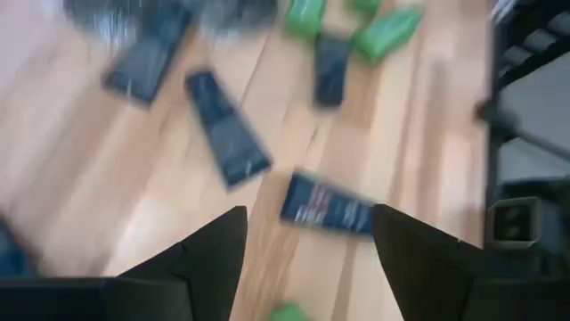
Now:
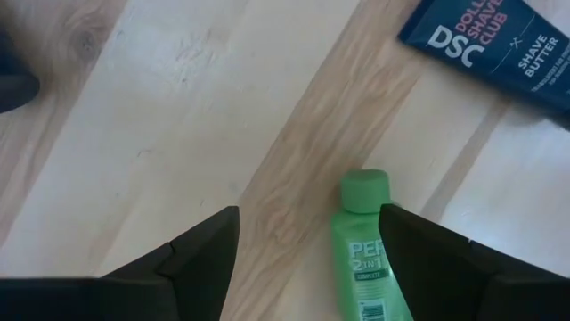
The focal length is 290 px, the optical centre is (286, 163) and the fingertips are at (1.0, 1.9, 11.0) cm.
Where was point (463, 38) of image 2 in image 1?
[314, 209]
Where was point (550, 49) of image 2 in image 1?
[356, 207]
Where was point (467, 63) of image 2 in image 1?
[321, 221]
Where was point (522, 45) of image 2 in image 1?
[342, 207]
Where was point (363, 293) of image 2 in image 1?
out of view
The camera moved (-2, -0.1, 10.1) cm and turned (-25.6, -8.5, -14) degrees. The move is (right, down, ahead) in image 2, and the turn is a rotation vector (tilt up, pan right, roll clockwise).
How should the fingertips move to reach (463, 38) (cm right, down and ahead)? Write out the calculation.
Same point in image 1: (314, 209)
Lens distortion: small
Corrected for the turn = (314, 209) rotated by (25.6, 8.5, 14) degrees = (364, 89)
Shift in x = 364 - 463 = -99 px
Pixels from centre = 364 - 286 = 78 px
Depth = (focal length * move right - pixels from centre * move ahead) / shift = (290 * (-2) - 78 * 10.1) / (-99) = (-580 - 787.8) / (-99) = -1367.8 / (-99) = 13.8 cm
Right of the camera = (x - centre x) * depth / focal length = (463 - 286) * 13.8 / 290 = 8.4 cm
Down from the camera = (y - centre y) * depth / focal length = (38 - 163) * 13.8 / 290 = -5.9 cm
Offset = (right, down, depth) - fingertips = (8.4, -5.9, 13.8) - (1.0, 1.9, 11.0) = (7.4, -7.8, 2.8) cm
Would the fingertips close on that exact spot? no
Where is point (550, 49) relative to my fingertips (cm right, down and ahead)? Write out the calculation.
Same point in image 1: (356, 207)
Lens distortion: small
Corrected for the turn = (356, 207) rotated by (25.6, 8.5, 14) degrees = (408, 97)
Shift in x = 408 - 550 = -142 px
Pixels from centre = 408 - 286 = 122 px
Depth = (focal length * move right - pixels from centre * move ahead) / shift = (290 * (-2) - 122 * 10.1) / (-142) = (-580 - 1232.2) / (-142) = -1812.2 / (-142) = 12.8 cm
Right of the camera ≈ 11.8 cm
Down from the camera ≈ -5.1 cm
Offset = (right, down, depth) - fingertips = (11.8, -5.1, 12.8) - (1.0, 1.9, 11.0) = (10.8, -7.0, 1.8) cm
Would the fingertips close on that exact spot? no
